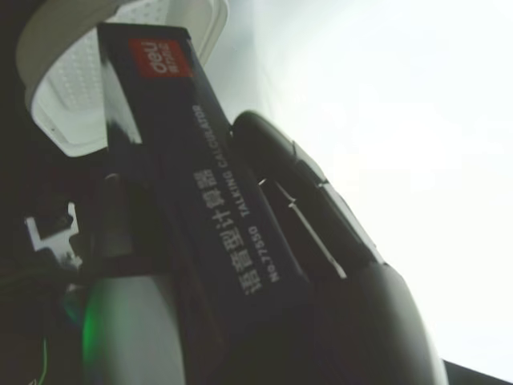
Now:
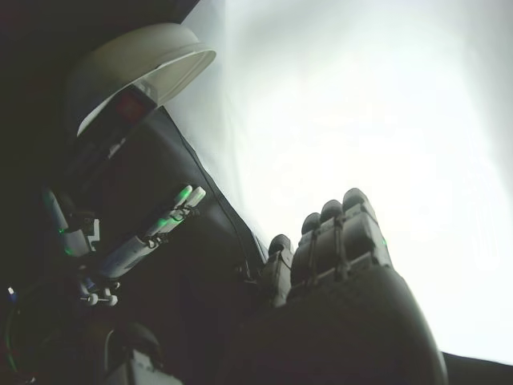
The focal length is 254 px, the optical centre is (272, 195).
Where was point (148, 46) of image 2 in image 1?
out of view
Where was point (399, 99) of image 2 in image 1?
out of view
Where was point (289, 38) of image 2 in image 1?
out of view
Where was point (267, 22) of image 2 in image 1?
out of view
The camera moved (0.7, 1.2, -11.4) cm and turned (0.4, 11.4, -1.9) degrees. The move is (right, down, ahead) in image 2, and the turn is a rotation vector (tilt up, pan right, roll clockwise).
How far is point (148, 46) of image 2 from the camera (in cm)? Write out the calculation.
Same point in image 1: out of view, so can't triangulate
Depth: about 24.0 cm
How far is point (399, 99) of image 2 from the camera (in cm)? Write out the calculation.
Same point in image 1: out of view, so can't triangulate
Depth: about 29.1 cm
